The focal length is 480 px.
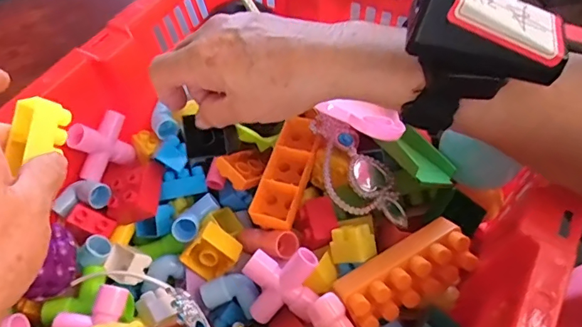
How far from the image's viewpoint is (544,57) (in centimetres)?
21.1

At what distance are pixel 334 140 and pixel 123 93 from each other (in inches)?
6.70

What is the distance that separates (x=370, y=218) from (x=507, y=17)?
0.17 m

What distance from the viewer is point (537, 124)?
24.5cm

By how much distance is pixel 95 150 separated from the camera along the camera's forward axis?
36.9cm

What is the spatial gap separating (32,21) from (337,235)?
57.9 cm

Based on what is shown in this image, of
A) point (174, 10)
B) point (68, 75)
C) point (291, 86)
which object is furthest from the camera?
point (174, 10)

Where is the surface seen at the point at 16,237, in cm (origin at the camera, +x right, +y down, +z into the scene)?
(-12.2, 3.3, 21.2)

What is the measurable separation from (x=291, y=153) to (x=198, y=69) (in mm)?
112

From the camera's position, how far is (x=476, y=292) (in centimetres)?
30.2

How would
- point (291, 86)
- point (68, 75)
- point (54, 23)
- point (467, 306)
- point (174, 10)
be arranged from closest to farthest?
1. point (291, 86)
2. point (467, 306)
3. point (68, 75)
4. point (174, 10)
5. point (54, 23)

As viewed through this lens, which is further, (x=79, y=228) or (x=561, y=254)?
(x=79, y=228)

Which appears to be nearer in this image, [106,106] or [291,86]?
[291,86]

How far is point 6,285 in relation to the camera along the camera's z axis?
0.20 meters

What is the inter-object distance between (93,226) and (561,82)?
0.31 metres

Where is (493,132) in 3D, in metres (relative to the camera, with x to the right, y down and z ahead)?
(0.110, -0.017, 0.258)

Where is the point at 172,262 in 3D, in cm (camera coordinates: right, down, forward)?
(-8.9, 7.4, 35.7)

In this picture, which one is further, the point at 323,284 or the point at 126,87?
the point at 126,87

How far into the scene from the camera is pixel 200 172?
0.39 meters

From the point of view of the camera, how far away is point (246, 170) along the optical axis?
37.8 cm

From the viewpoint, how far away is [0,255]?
204 millimetres

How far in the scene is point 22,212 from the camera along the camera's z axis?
0.22 metres

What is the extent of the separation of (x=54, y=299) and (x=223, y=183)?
14.1cm
